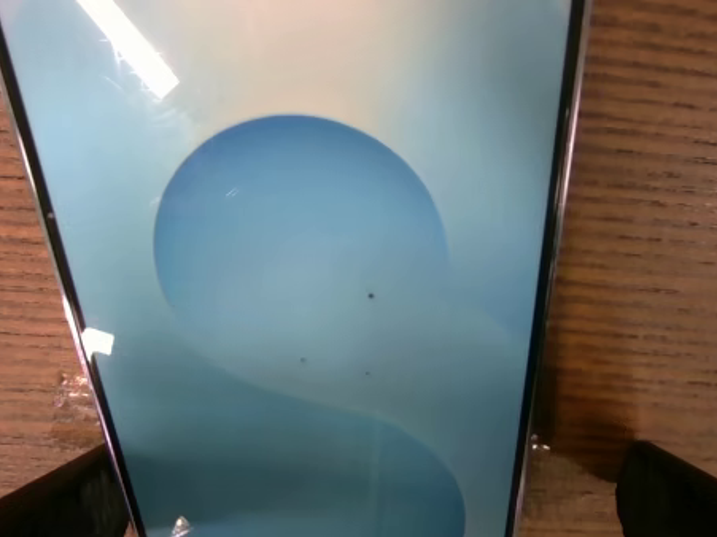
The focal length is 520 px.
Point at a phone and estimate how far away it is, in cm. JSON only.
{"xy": [294, 153], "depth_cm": 7.2}
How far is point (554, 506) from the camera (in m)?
0.10
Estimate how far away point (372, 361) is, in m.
0.09
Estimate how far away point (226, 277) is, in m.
0.08
